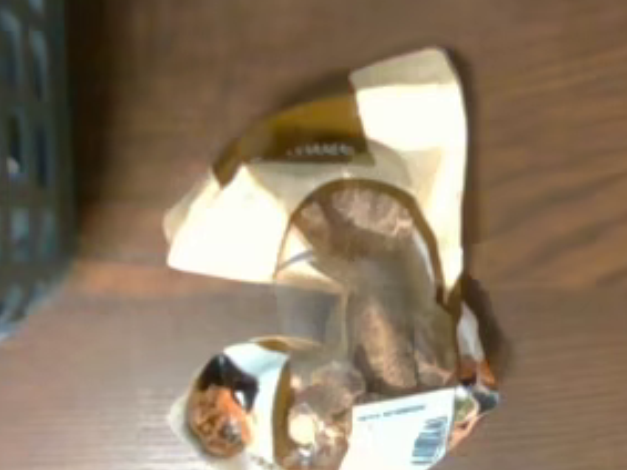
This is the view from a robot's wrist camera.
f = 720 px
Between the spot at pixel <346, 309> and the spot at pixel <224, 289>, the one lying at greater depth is the spot at pixel <224, 289>.
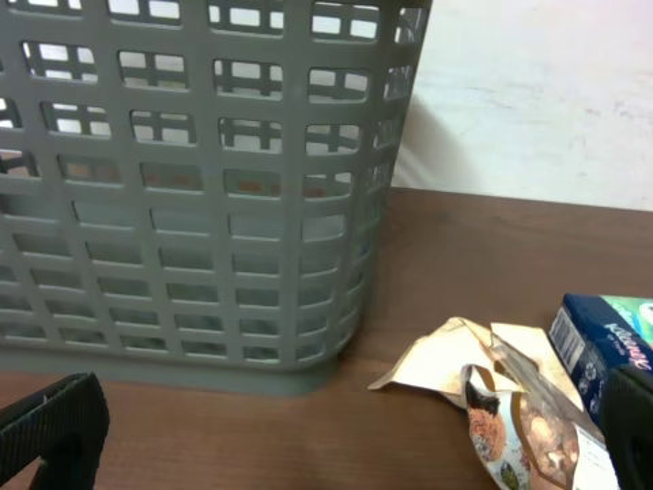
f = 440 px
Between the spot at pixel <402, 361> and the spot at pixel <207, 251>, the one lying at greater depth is the spot at pixel <402, 361>.
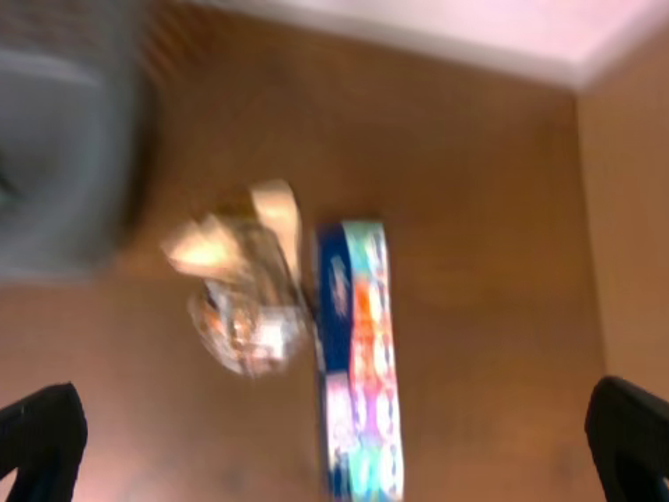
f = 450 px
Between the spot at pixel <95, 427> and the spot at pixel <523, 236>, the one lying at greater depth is the spot at pixel <523, 236>.
